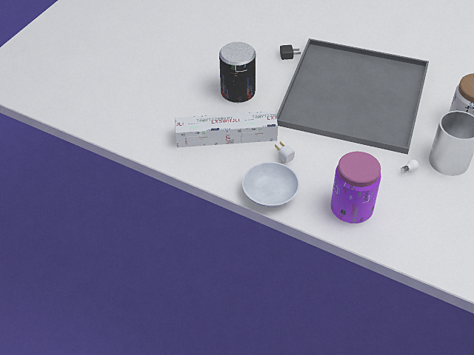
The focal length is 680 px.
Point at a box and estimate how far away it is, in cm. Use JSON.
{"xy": [226, 129], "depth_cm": 132.1}
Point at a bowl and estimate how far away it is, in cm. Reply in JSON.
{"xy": [270, 184], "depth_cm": 127.6}
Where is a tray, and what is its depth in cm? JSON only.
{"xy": [355, 95], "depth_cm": 143.7}
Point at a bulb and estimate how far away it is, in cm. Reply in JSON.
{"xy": [410, 166], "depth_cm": 128.4}
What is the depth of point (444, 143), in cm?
124.2
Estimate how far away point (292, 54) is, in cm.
150.9
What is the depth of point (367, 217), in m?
1.211
